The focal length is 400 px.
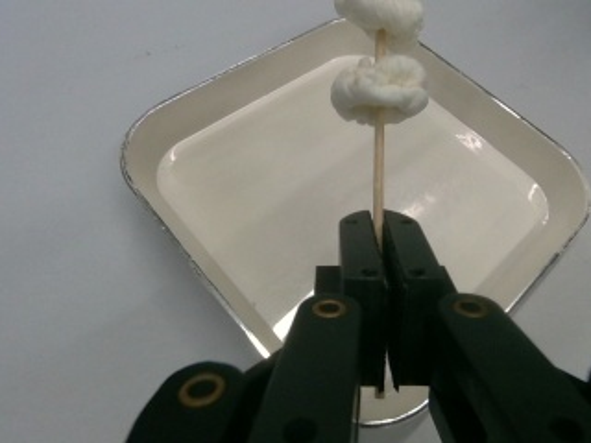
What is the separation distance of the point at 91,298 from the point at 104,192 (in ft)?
0.15

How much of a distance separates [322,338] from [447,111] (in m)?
0.17

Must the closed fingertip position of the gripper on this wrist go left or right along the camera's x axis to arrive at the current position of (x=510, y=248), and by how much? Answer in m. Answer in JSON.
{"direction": "right", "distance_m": 0.069}

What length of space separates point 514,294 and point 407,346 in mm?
88

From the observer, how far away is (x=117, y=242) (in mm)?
160

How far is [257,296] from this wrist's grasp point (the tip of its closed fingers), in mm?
53

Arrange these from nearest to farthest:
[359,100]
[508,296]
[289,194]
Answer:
[359,100]
[508,296]
[289,194]

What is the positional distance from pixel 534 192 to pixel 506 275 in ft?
0.15

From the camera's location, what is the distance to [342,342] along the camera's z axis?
62 mm

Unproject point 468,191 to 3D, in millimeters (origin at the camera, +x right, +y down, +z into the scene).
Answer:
(77, -14, 172)

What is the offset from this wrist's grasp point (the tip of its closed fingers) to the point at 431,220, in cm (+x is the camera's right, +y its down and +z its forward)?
(3.7, -0.8, 5.3)

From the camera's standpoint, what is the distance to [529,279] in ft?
0.46

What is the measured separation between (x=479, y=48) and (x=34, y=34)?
24.0cm

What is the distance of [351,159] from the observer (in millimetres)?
179

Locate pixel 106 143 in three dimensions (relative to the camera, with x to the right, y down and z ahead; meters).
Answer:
(-0.082, -0.034, 0.183)

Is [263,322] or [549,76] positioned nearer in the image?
[263,322]

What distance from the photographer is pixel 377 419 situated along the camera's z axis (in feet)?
0.38

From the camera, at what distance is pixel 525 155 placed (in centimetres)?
17.5

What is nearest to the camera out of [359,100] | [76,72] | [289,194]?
[359,100]

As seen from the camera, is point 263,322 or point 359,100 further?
point 263,322

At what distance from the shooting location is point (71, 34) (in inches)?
8.53

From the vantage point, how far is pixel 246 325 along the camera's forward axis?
12.6cm

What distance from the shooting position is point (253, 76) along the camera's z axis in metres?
0.19

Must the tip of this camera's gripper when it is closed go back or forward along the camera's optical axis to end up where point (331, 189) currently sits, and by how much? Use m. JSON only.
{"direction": "forward", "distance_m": 0.059}

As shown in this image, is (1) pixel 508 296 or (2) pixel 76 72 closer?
(1) pixel 508 296

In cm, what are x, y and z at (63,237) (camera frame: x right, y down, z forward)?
(-8.8, 0.6, 16.0)

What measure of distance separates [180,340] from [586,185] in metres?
0.17
